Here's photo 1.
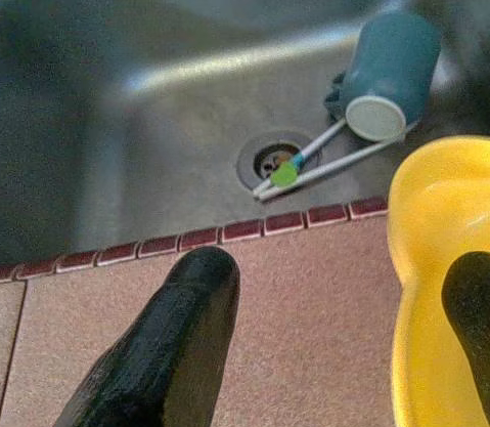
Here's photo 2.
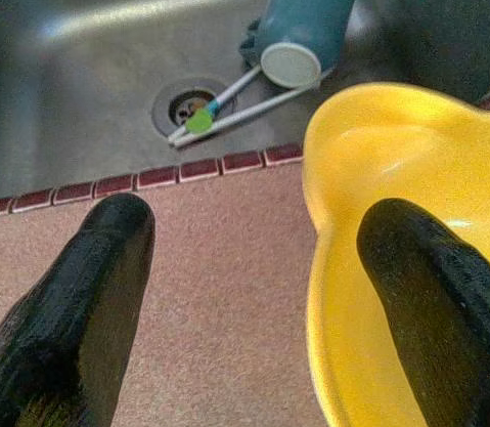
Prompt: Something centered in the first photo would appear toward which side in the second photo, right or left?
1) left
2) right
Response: 1) left

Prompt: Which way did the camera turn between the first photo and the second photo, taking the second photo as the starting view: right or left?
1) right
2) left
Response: 2) left

